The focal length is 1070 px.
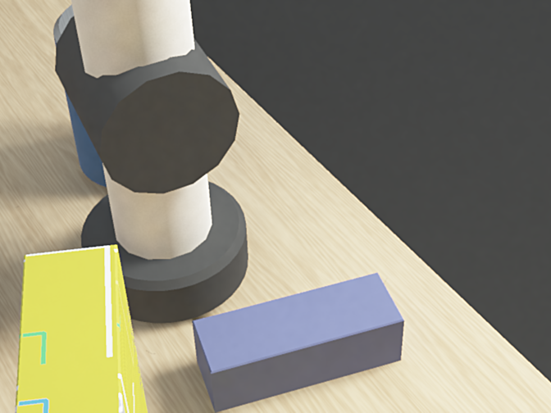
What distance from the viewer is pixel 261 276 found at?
63.0 centimetres

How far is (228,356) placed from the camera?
1.781 feet

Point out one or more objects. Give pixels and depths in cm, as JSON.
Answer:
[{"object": "block", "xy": [298, 341], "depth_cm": 54.9}]

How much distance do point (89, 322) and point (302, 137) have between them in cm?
162.0

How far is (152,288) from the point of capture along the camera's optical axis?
58.2cm

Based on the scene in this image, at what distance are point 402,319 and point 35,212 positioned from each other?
0.834 feet

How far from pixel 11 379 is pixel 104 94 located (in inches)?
6.95

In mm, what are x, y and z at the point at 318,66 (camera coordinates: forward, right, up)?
(2141, 86, 280)

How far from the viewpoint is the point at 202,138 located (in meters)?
0.532

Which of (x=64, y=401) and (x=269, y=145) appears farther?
(x=269, y=145)

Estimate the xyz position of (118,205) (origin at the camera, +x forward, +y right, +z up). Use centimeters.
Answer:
(57.6, -8.5, 0.1)

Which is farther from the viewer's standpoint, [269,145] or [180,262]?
[269,145]

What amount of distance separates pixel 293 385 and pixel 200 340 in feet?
0.186

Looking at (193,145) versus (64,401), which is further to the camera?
(193,145)

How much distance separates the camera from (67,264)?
0.396m

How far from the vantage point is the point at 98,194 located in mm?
686

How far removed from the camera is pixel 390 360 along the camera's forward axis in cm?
57.8

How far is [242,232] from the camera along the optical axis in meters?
0.611
